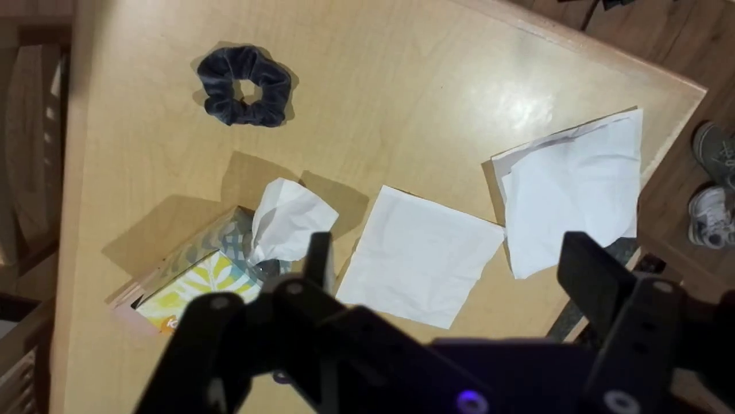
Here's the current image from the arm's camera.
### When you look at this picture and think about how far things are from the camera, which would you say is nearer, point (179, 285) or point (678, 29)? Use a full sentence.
Out of point (179, 285) and point (678, 29), closest to the camera is point (179, 285).

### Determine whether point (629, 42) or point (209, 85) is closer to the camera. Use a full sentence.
Checking point (629, 42) against point (209, 85), the one with less depth is point (209, 85).

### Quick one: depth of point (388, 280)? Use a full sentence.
The distance from the camera to point (388, 280) is 0.637 meters.

